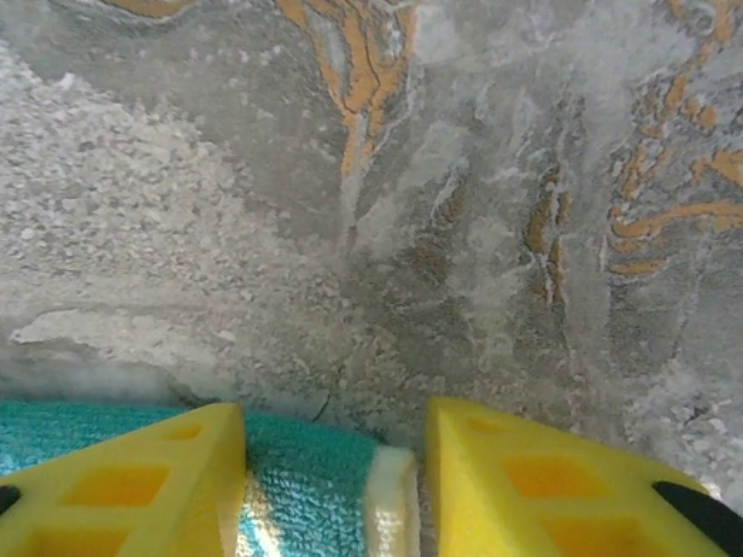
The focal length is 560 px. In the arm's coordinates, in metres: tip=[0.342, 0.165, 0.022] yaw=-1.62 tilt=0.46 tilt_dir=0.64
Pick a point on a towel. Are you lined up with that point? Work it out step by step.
Towel: pixel (331, 493)
Going straight down, the gripper lands at: (346, 408)
Gap right in the image ≈ 0.000 m
Gap up in the image ≈ -0.009 m
Image right, in the arm's axes = (cos(yaw), sin(yaw)) = (cos(-1.62), sin(-1.62)) = (-0.049, -0.999)
Image up, in the arm's axes = (-sin(yaw), cos(yaw)) = (0.999, -0.049)
Move = gap right · image right + gap up · image up = 0.000 · (-0.049, -0.999) + (-0.009) · (0.999, -0.049) = (-0.009, 0.000) m
Target = tip + move = (0.342, 0.165) + (-0.009, 0.000) = (0.333, 0.165) m
Length of the move = √((-0.009)² + 0.000²) = 0.009 m
Lined up (within 0.02 m)? 0.009 < 0.02, so yes
